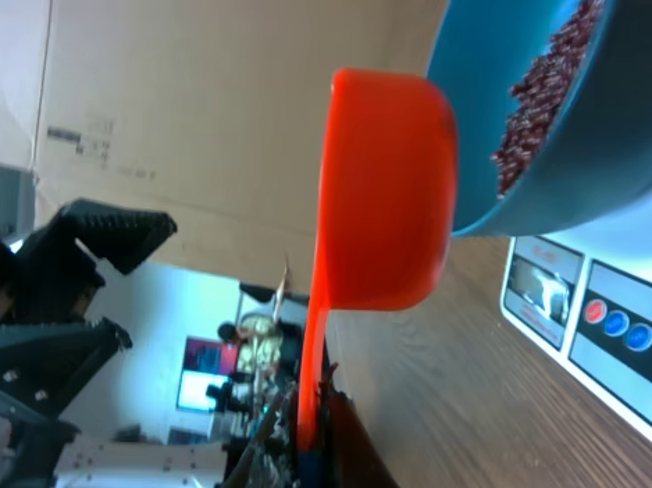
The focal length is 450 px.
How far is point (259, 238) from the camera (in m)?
1.08
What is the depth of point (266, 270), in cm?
111.2
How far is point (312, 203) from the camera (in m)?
1.05
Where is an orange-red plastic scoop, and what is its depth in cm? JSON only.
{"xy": [389, 143], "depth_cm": 9.5}
